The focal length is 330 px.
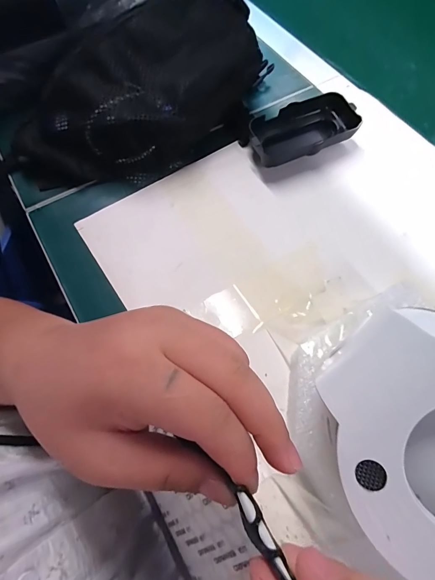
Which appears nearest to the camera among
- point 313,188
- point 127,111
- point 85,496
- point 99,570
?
point 99,570

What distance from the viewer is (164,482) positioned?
0.125 meters

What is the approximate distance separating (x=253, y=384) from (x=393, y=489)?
0.064 meters

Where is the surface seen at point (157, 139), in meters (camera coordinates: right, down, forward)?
(-0.056, -0.142, 0.312)

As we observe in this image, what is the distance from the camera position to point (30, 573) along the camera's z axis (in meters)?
0.165

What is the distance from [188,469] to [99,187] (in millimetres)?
280

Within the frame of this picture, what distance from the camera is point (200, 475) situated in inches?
4.92

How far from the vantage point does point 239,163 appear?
334mm

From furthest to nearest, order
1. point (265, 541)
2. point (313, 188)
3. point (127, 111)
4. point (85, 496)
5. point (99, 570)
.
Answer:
point (313, 188), point (127, 111), point (85, 496), point (99, 570), point (265, 541)

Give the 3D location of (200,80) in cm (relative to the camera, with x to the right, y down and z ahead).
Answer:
(-1.5, -19.4, 30.7)

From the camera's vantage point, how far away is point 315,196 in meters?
0.327

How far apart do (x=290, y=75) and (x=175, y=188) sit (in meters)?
0.214

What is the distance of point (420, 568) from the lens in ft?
0.378

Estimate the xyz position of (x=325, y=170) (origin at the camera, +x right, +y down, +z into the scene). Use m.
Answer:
(0.109, -0.122, 0.336)

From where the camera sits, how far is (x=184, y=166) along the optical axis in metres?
0.336

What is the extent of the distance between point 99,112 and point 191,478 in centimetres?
29.3

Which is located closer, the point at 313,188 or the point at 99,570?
the point at 99,570

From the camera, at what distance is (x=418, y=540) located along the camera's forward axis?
11.7 cm

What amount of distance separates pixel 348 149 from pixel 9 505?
1.291 feet

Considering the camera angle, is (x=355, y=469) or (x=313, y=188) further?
(x=313, y=188)

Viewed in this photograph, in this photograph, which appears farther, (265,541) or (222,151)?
(222,151)

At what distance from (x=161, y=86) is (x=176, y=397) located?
0.291m

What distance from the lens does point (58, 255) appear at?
1.045 feet
